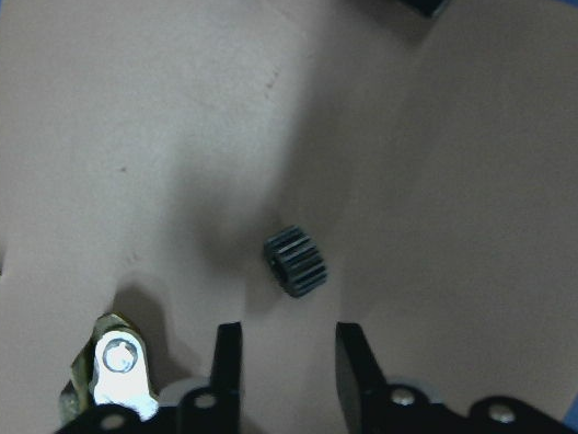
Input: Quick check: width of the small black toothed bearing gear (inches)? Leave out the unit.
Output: 0.7
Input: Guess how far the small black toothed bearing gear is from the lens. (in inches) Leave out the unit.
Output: 6.8
